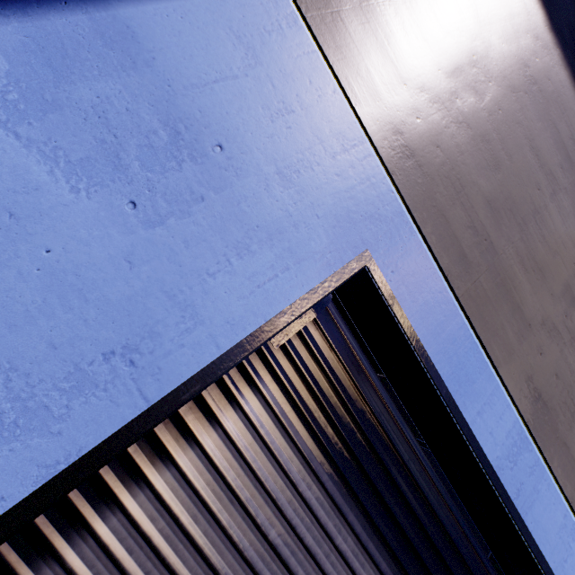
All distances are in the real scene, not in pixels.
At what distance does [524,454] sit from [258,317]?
7.07 feet

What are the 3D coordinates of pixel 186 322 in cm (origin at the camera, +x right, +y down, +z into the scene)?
(-44, 15, 124)

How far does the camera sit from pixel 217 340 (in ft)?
4.22

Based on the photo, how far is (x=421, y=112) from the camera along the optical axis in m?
2.02

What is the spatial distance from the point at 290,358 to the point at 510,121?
2.74 m

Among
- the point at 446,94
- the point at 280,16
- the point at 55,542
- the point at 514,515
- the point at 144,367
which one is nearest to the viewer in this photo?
the point at 144,367

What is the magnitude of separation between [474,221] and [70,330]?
8.20 feet

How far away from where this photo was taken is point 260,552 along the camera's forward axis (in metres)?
1.56

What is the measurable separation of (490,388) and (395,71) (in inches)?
88.9

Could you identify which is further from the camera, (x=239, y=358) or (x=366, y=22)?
(x=366, y=22)

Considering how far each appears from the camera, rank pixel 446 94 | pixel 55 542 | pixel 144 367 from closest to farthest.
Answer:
1. pixel 144 367
2. pixel 55 542
3. pixel 446 94

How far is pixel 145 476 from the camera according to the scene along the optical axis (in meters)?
1.40

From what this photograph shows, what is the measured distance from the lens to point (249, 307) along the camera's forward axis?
4.46 feet

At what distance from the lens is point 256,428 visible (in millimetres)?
1634

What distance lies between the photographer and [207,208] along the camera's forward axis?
4.40 feet

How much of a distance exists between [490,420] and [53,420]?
2.40 meters

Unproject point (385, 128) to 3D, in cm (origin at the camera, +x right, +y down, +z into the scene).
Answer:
(64, -103, 186)

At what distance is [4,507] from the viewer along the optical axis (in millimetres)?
951

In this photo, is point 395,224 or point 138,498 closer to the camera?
point 138,498

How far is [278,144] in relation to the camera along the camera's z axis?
1533 millimetres

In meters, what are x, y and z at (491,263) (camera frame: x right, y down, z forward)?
(1.51, -0.18, 2.12)

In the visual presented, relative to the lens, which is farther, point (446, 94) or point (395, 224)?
point (446, 94)

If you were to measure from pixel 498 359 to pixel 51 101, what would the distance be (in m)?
2.86
